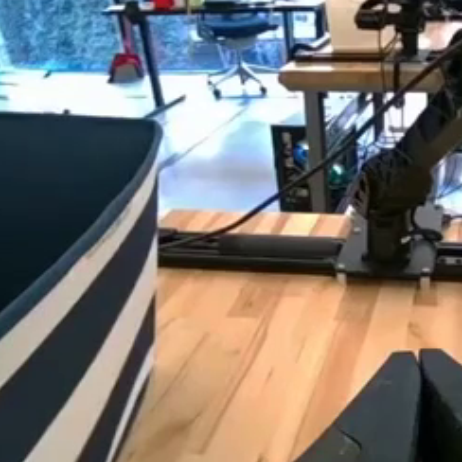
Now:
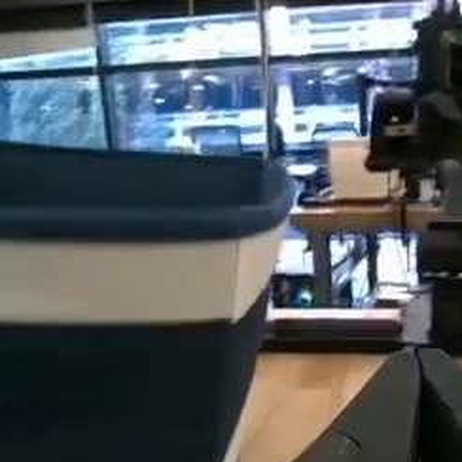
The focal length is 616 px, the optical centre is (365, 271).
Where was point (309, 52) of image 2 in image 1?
out of view
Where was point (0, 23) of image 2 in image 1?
out of view
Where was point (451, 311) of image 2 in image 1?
[384, 238]
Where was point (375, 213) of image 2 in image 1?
[368, 71]
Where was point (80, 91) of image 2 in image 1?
out of view
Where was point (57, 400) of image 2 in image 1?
out of view
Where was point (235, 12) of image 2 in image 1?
out of view
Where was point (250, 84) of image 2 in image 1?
out of view
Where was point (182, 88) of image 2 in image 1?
out of view
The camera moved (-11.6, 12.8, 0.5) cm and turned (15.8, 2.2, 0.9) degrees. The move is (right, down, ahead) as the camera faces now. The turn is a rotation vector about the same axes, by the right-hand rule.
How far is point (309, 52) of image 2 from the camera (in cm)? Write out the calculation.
Match in image 1: out of view, so can't triangulate
Estimated depth ~ 455.3 cm
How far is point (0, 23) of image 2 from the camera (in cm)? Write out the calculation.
Match in image 1: out of view, so can't triangulate
Estimated depth ~ 481.8 cm
